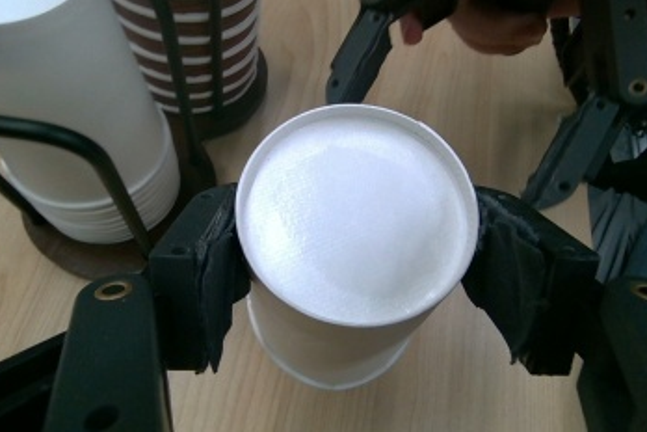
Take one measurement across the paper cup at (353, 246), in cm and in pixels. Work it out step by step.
Physical size ≈ 5.0 cm
Opposite edges: (248, 162), (431, 308)
Size in pixels = √((431 - 248)² + (308 - 162)²) = 234 px
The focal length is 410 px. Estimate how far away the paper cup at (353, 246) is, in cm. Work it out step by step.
Distance = focal length · physical size / size in pixels = 410 · 5.0 / 234 = 8.8 cm
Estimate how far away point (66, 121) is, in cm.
14.2
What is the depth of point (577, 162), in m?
0.133
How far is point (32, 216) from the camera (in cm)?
21.1
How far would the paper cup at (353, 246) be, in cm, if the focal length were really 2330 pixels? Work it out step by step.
Distance = focal length · physical size / size in pixels = 2330 · 5.0 / 234 = 49.8 cm
